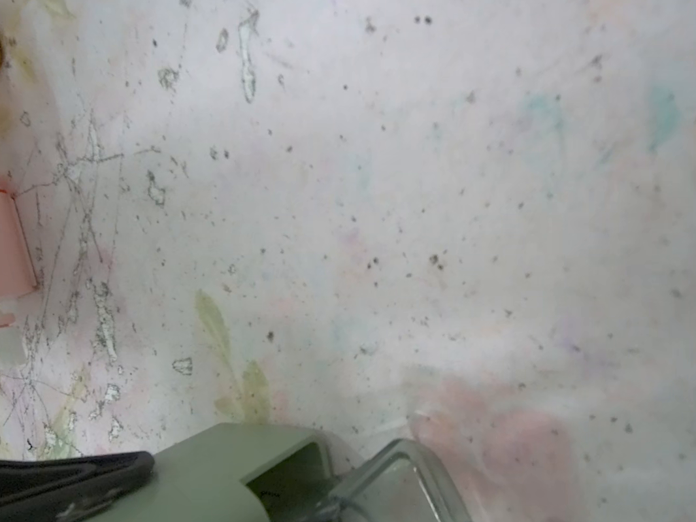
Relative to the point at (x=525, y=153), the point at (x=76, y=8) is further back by 0.108 m.
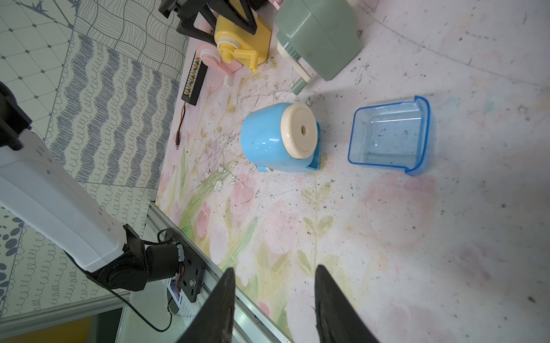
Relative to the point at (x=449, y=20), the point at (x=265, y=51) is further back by 0.160 m.
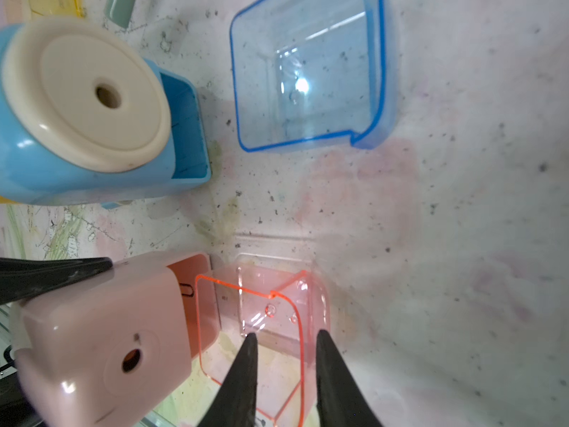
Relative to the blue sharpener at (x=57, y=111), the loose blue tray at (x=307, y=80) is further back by 0.036 m.
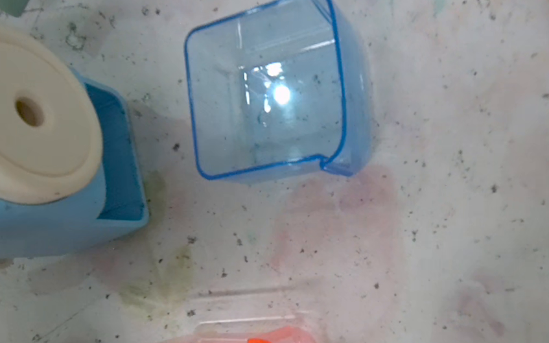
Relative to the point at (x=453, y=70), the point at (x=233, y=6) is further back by 0.045 m.
